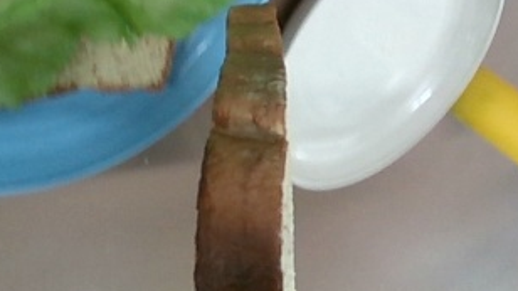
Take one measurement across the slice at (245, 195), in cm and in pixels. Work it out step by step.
Real size ~ 1.8 cm
Opposite edges: (199, 195), (290, 195)
Apparent size = 290 - 199 = 91 px
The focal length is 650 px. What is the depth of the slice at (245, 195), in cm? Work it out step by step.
Depth = focal length * real size / apparent size = 650 * 1.8 / 91 = 12.9 cm
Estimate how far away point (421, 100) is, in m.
0.490
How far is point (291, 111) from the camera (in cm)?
41.3
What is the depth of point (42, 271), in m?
0.360
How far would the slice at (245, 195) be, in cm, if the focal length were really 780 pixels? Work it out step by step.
Depth = focal length * real size / apparent size = 780 * 1.8 / 91 = 15.4 cm
